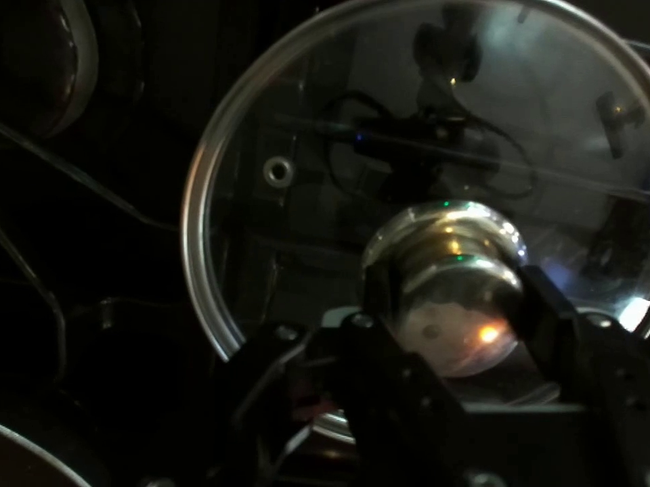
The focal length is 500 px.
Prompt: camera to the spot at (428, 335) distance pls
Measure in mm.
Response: 155 millimetres

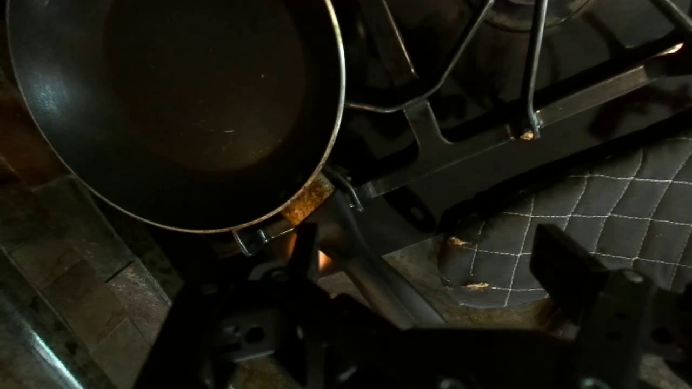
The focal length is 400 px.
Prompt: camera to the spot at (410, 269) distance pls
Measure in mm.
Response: 368 millimetres

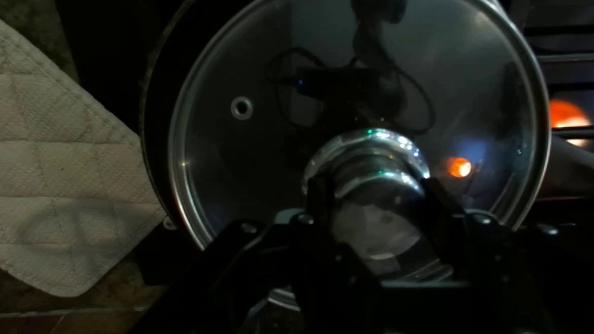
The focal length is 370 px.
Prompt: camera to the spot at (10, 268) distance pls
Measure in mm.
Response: 345 millimetres

